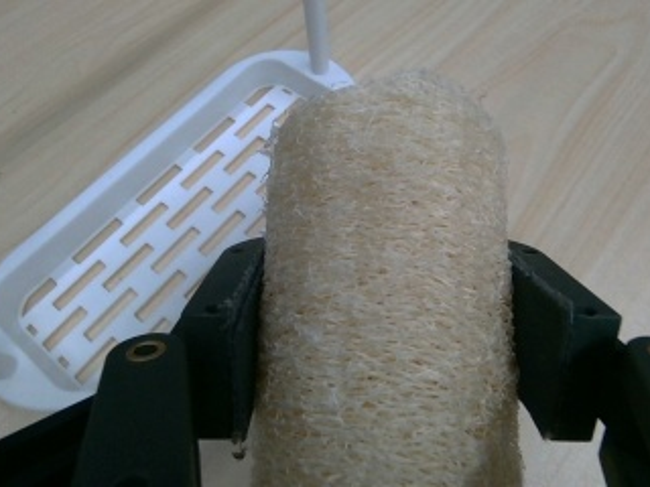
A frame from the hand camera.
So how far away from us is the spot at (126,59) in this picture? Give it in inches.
About 8 inches.

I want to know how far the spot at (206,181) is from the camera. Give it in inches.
Somewhere near 7 inches.

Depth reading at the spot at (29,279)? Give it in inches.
6 inches or so.

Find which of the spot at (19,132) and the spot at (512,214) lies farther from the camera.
The spot at (19,132), it's more distant.

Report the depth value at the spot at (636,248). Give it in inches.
Somewhere near 6 inches.

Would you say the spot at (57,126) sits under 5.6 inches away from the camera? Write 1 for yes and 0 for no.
0

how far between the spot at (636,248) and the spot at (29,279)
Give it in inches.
Best guess: 9 inches.

